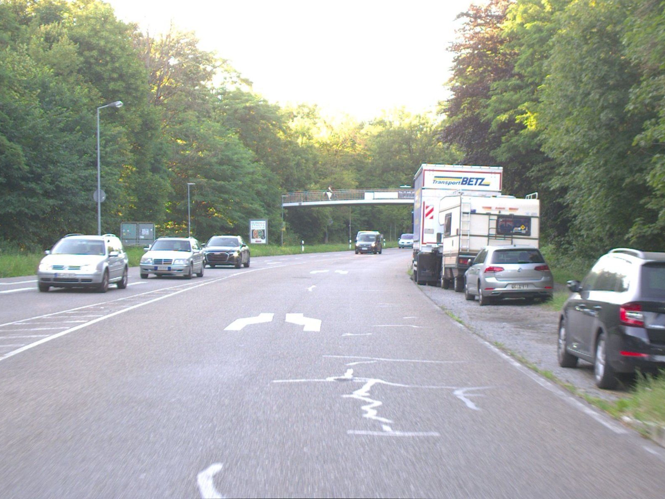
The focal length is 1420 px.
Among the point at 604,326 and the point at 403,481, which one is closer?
the point at 403,481

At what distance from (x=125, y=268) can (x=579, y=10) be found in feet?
62.6

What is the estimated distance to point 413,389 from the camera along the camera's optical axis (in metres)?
14.3

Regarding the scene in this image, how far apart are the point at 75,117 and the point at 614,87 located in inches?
1452

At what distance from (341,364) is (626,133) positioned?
2636cm

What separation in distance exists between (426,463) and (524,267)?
24.3 metres

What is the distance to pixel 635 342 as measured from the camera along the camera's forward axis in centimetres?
1406

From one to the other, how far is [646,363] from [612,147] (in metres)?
30.9

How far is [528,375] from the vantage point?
629 inches

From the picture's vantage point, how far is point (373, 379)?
15.2m

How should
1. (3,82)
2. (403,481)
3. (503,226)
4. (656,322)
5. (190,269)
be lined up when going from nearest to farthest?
1. (403,481)
2. (656,322)
3. (503,226)
4. (190,269)
5. (3,82)

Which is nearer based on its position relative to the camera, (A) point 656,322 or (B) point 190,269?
(A) point 656,322

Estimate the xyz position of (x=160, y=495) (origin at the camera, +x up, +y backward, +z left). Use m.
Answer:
(-1.44, -8.39, 1.01)

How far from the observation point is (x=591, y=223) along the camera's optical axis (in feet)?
164

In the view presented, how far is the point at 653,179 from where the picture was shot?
40.0 metres

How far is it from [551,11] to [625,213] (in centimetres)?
1136

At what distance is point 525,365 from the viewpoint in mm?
17204

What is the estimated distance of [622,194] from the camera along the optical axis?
146 feet

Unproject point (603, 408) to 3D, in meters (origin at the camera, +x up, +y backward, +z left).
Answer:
(-1.46, -13.25, -2.51)

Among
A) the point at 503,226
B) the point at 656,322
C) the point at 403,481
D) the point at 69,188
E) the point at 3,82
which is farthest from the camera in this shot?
the point at 69,188

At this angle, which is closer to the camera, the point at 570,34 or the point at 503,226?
the point at 503,226

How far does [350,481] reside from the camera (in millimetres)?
8938

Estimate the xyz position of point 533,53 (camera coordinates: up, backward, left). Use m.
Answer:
(7.07, -51.93, -7.31)
